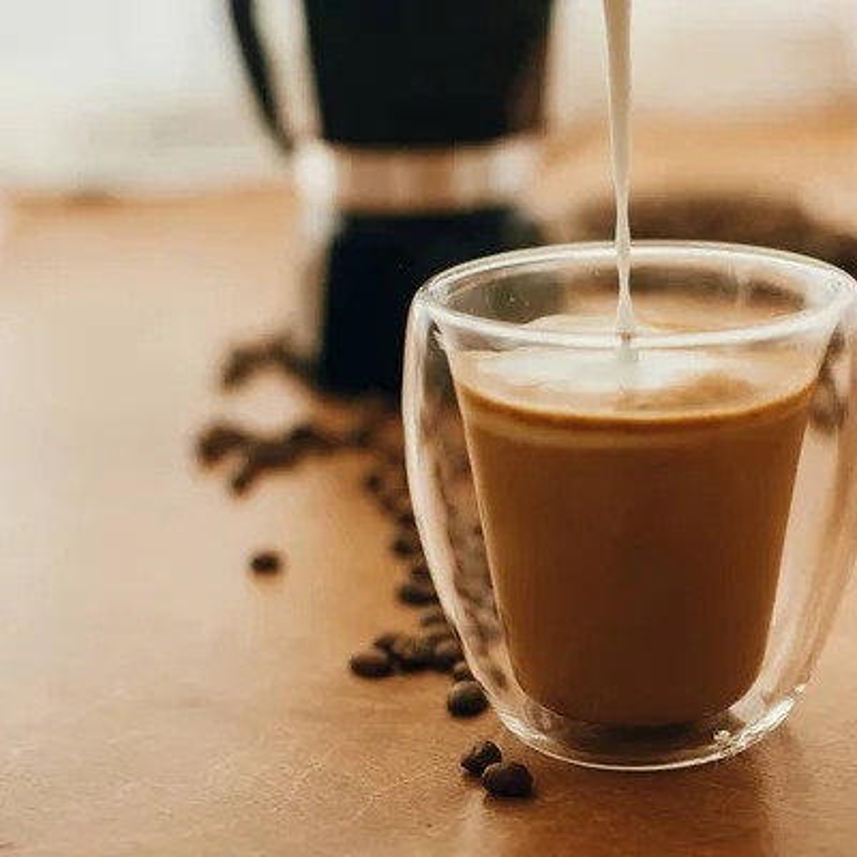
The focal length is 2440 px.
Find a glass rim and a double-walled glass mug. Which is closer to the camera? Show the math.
Glass rim: pixel (654, 253), depth ≈ 47.6 cm
Double-walled glass mug: pixel (639, 487), depth ≈ 43.1 cm
Comparison: 43.1 < 47.6
Closer: double-walled glass mug
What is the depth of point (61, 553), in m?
0.55
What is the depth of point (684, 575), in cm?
44.0
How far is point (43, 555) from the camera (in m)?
0.55
